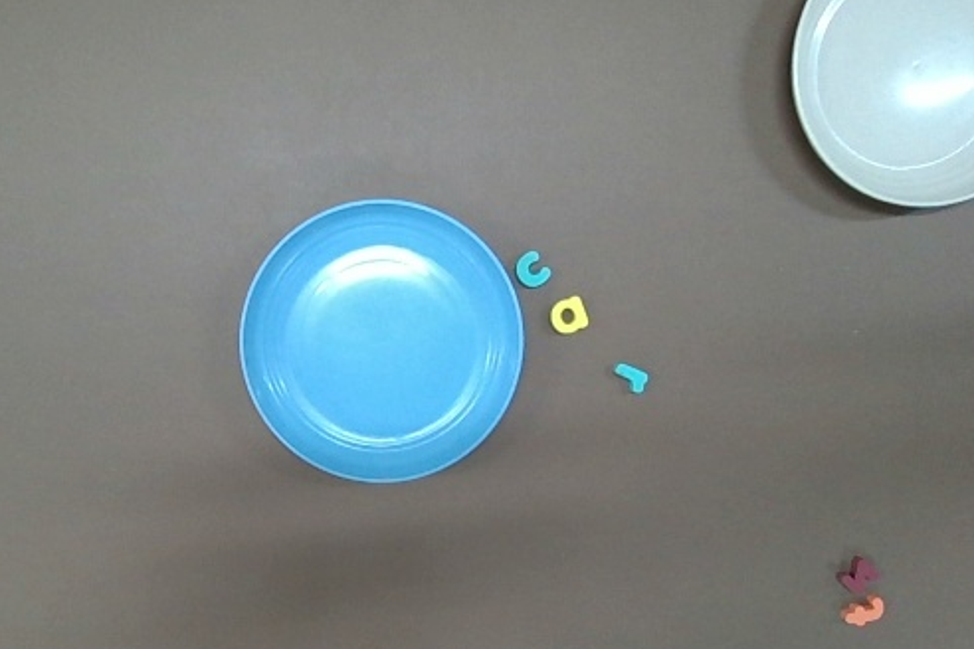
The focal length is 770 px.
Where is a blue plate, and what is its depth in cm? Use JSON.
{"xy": [381, 313], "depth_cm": 55.2}
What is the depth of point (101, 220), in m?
0.544
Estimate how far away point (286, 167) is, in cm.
54.1
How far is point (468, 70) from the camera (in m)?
0.534
